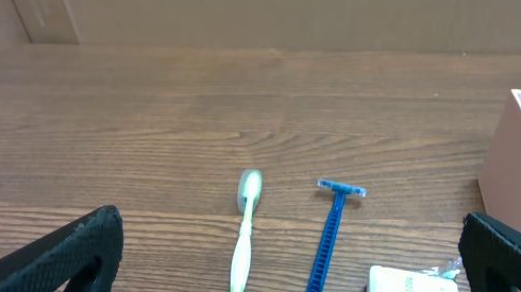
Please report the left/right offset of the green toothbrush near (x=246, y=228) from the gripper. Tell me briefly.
Maybe 0.038m left.
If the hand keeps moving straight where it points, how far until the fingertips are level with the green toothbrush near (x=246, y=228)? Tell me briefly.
That'd be 0.129m.
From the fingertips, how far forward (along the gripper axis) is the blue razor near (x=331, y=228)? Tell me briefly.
Looks like 0.138m.
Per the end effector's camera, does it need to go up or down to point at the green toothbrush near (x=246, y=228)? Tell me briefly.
Down, toward the green toothbrush near (x=246, y=228).
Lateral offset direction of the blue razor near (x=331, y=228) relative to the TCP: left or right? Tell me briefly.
My answer: right.
